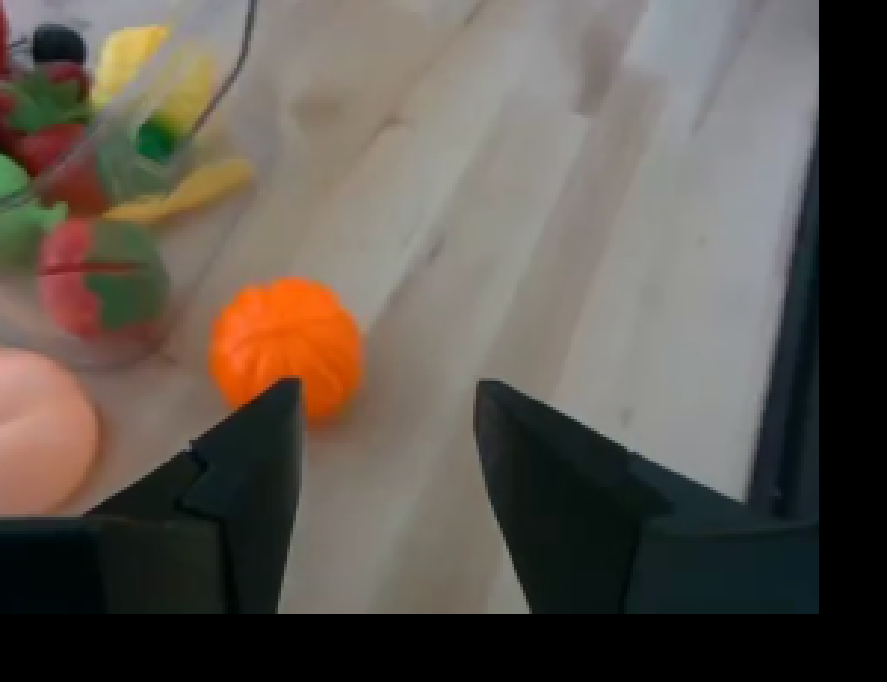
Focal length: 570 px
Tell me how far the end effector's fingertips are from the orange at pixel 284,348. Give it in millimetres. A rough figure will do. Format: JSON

{"estimate_mm": 75}

